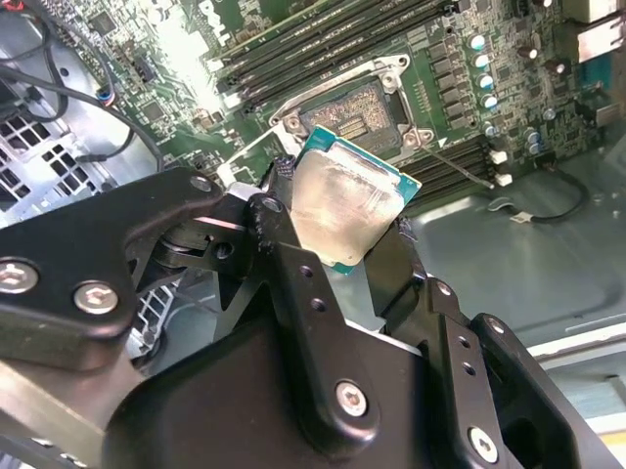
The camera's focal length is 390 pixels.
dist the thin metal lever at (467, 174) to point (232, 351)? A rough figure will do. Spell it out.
twenty-seven centimetres
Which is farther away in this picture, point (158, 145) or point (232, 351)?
point (158, 145)
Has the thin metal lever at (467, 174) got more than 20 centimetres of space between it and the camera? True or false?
true
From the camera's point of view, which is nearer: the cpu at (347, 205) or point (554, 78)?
the cpu at (347, 205)
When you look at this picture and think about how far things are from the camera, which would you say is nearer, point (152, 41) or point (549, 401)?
point (549, 401)
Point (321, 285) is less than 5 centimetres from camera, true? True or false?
false
